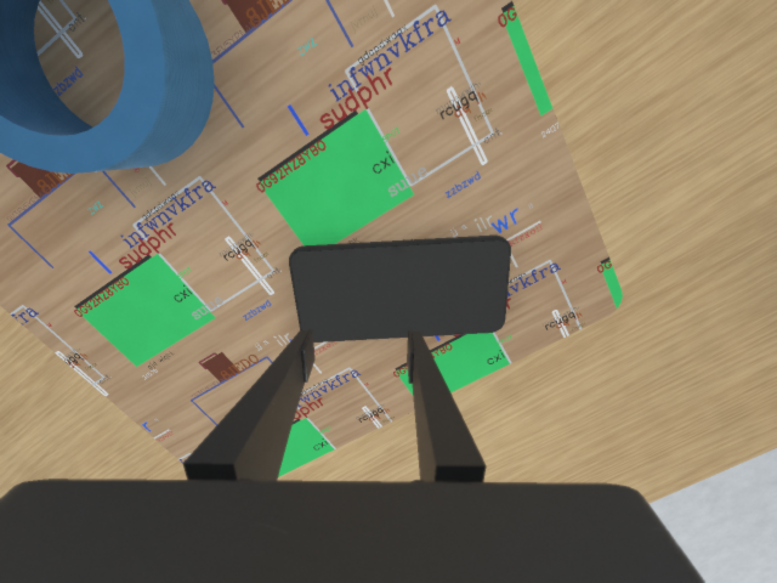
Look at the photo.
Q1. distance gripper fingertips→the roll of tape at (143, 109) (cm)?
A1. 14.2

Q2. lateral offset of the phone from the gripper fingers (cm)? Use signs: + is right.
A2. 2.1

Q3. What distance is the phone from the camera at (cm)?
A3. 23.3

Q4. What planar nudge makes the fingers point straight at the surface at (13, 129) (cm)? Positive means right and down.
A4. (-15.6, -8.4)

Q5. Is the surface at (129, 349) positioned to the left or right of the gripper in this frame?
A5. left

